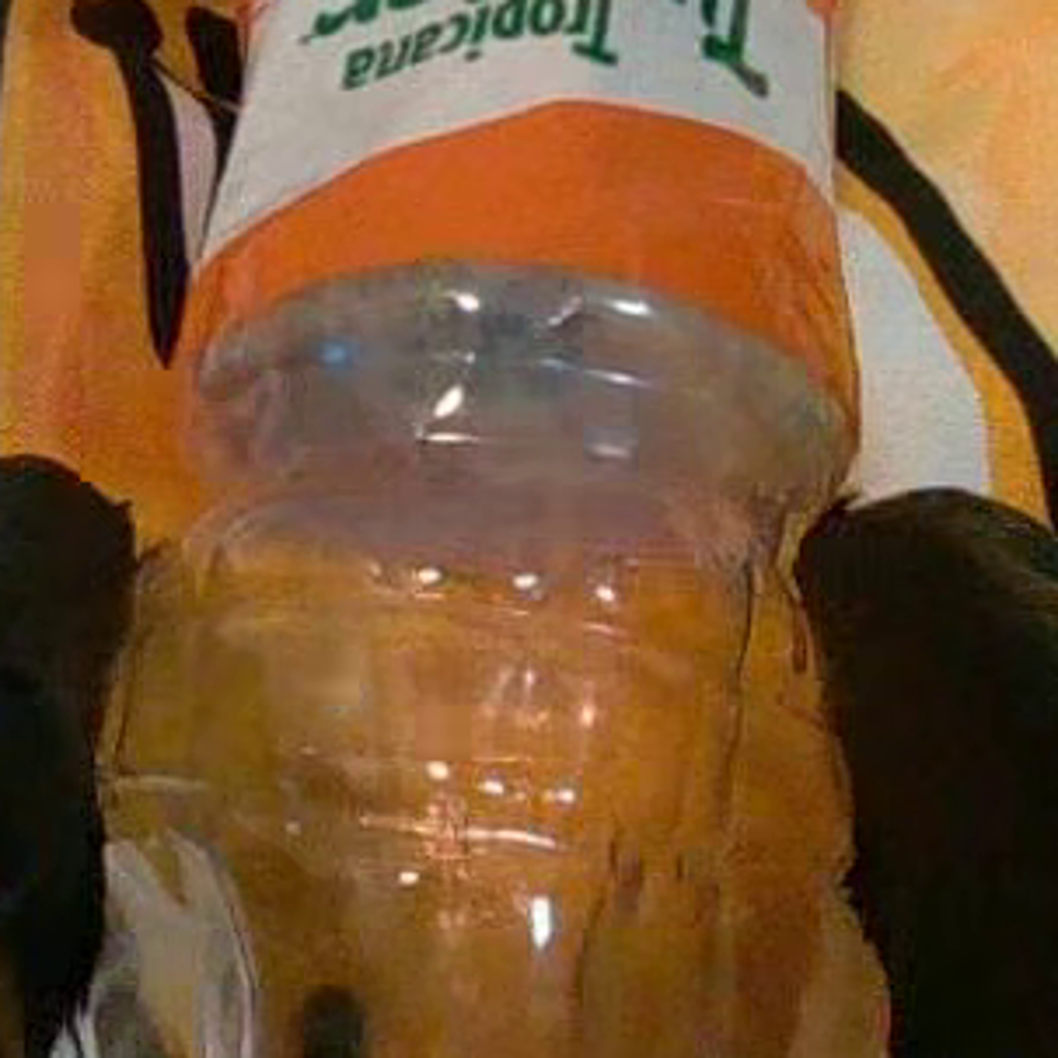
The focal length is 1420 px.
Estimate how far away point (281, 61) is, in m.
0.10
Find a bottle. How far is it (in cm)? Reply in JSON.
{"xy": [434, 1003], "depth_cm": 7.5}
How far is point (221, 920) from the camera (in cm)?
8.1
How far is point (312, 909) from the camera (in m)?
0.08
